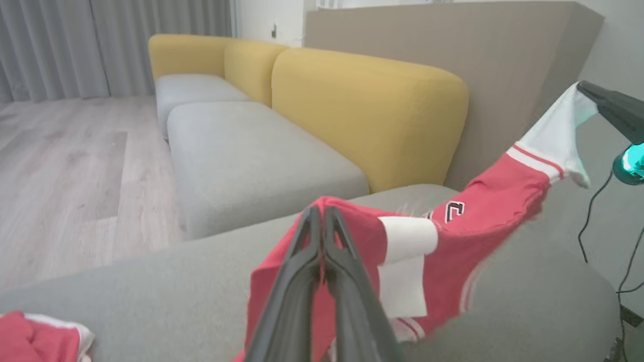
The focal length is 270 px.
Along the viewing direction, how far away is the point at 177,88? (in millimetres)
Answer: 1913 mm
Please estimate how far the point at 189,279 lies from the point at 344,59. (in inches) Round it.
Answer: 41 in
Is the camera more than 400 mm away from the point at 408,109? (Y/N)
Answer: Y
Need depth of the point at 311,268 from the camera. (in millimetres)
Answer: 77 mm
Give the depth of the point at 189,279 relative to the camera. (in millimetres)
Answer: 418 mm
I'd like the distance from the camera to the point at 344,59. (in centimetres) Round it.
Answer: 115 cm
